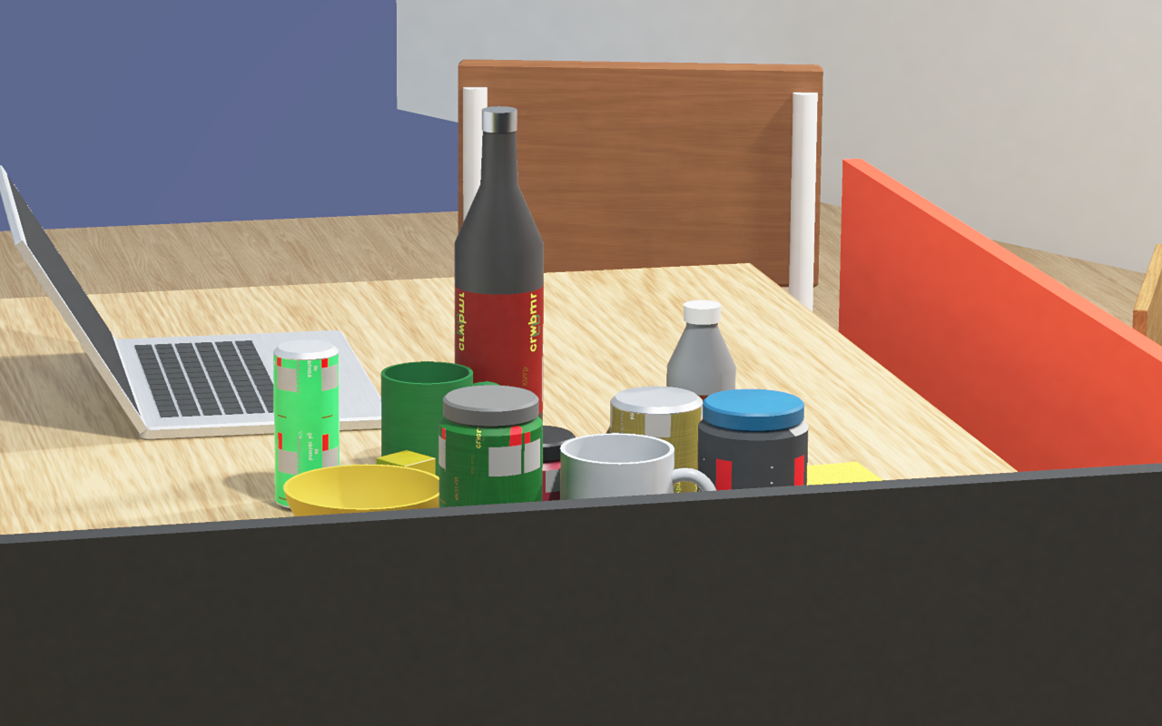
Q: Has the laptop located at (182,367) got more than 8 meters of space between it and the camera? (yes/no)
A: No.
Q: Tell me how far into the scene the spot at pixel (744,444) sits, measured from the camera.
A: 2.93 meters.
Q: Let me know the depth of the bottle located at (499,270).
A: 3.22 meters.
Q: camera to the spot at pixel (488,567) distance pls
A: 2.51 meters.
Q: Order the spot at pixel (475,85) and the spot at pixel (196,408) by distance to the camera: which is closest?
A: The spot at pixel (196,408).
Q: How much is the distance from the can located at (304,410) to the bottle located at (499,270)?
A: 0.23 meters.
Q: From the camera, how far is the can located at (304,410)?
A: 3.10 meters.
